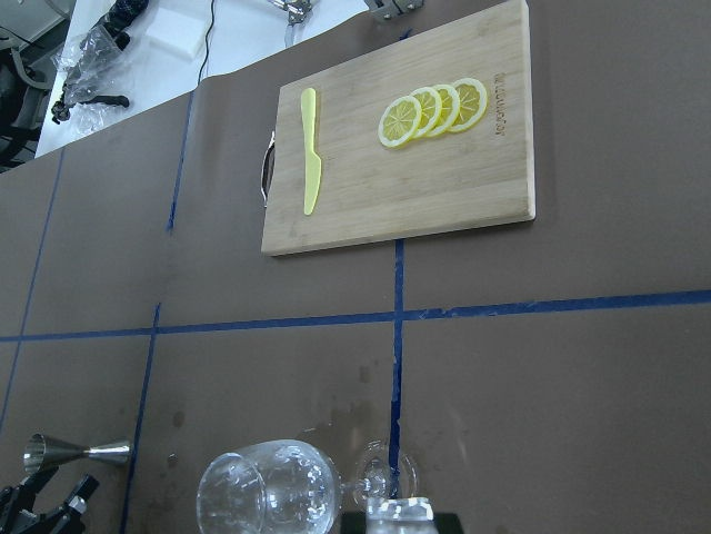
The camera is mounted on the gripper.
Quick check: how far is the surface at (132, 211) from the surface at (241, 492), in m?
0.65 m
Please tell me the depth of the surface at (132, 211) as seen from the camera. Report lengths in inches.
34 in
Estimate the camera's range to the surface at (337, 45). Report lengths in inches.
27 in
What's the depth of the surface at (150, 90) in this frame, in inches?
45 in
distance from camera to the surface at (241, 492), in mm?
332 mm
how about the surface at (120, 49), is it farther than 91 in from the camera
no
